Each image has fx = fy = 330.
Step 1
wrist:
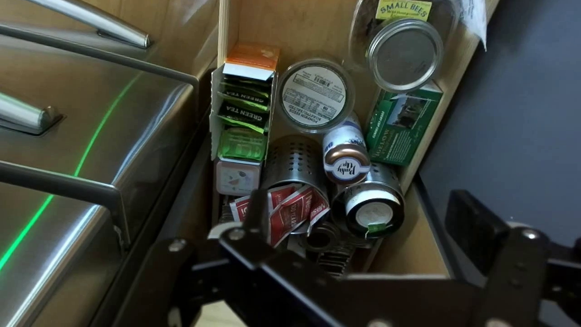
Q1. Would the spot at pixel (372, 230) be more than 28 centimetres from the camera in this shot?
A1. yes

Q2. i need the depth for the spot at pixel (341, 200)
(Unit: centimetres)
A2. 52.8

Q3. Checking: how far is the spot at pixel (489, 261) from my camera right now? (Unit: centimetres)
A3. 12.5

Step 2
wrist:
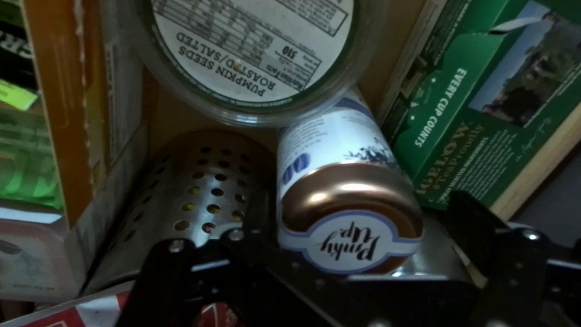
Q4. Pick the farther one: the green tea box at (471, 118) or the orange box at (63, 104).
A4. green tea box

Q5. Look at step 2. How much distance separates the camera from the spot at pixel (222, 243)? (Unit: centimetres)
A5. 11.2

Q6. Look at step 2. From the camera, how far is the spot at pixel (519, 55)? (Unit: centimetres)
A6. 15.1

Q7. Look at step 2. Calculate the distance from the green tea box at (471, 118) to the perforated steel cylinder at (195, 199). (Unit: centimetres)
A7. 15.8

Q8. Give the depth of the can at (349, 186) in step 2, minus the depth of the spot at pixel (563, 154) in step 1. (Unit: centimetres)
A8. -17.8

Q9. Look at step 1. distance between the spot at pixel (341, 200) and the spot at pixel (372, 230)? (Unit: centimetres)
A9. 7.4

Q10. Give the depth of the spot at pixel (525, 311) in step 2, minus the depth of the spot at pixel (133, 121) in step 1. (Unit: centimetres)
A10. -28.4

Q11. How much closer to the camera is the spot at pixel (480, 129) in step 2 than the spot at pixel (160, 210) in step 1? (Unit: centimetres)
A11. 21.7

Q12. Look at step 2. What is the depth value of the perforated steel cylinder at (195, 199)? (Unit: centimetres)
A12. 19.9

